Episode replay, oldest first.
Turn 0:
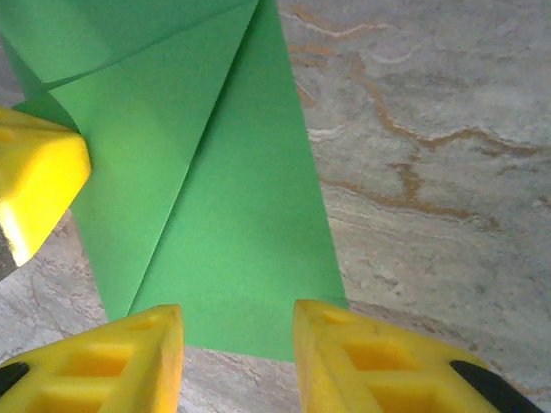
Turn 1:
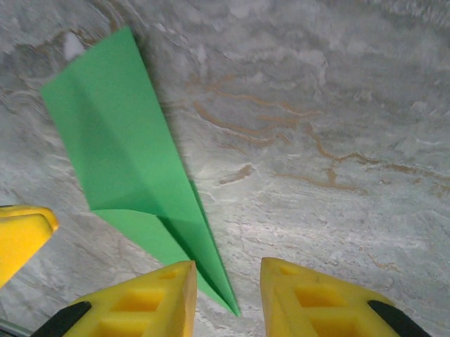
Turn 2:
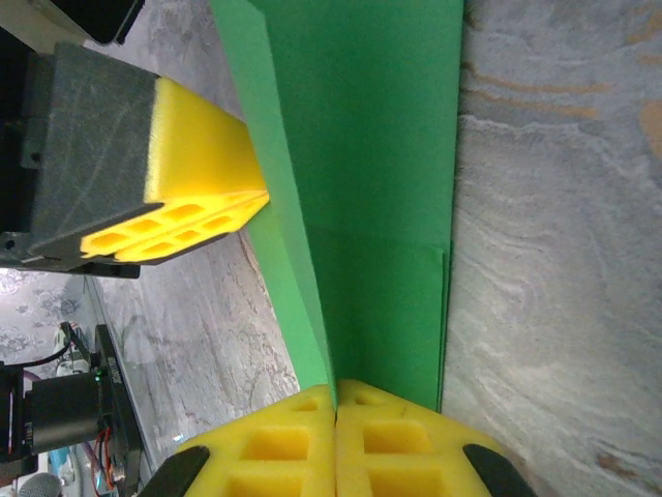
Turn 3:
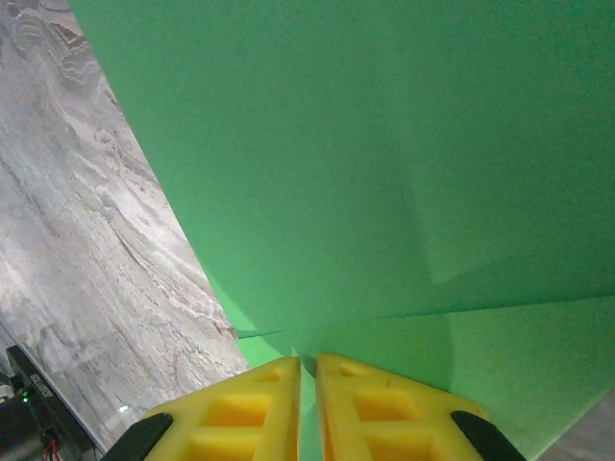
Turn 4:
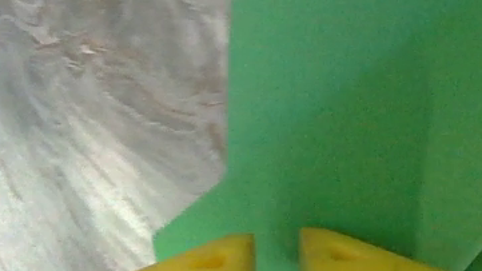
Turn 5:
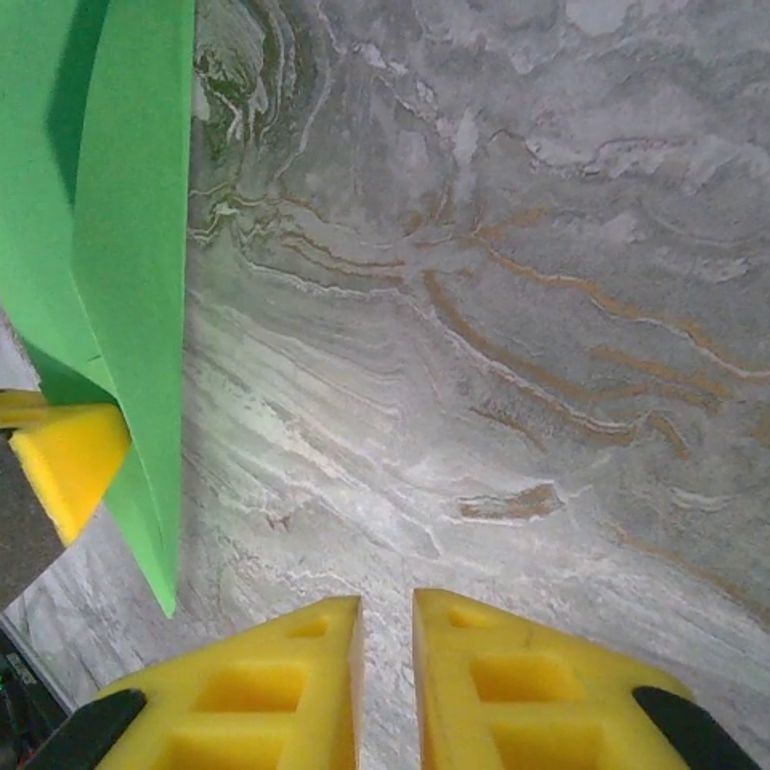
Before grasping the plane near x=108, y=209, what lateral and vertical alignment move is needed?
left 80 mm and up 41 mm
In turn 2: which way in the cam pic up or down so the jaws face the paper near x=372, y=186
up
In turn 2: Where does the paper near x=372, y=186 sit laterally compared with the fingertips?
right 7 mm
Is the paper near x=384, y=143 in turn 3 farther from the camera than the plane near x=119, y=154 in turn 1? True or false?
false
